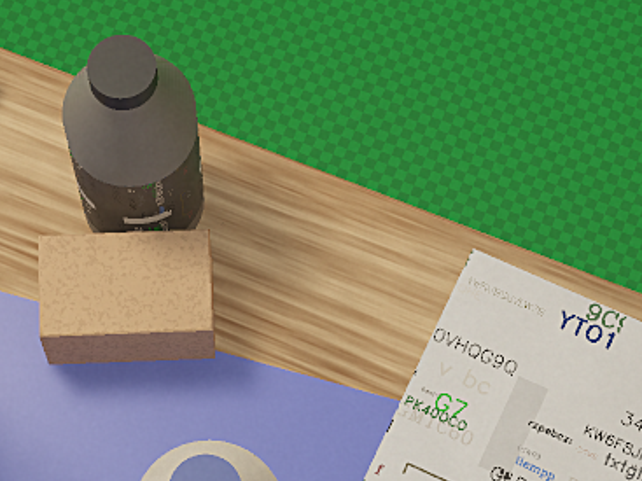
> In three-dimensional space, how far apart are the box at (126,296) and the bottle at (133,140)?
0.09 m.
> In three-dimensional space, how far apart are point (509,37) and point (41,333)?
1.09 m.
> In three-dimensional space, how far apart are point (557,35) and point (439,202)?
0.20 m.
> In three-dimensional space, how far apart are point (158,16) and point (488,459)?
1.08 m.
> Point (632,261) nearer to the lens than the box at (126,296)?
No.
